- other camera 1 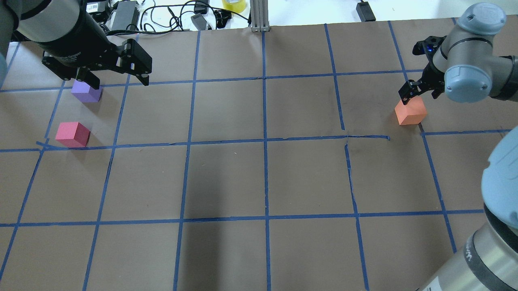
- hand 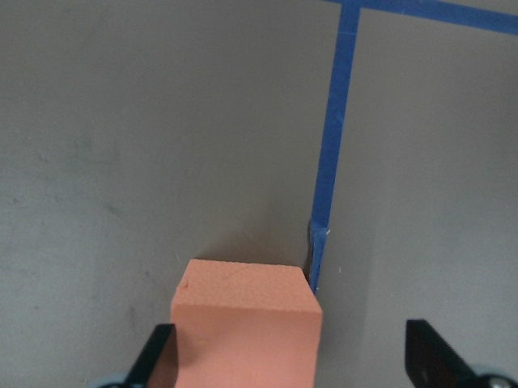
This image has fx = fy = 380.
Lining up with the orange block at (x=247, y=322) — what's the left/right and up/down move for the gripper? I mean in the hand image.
left 1.6cm / up 1.2cm
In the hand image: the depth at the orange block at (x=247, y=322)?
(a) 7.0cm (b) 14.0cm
b
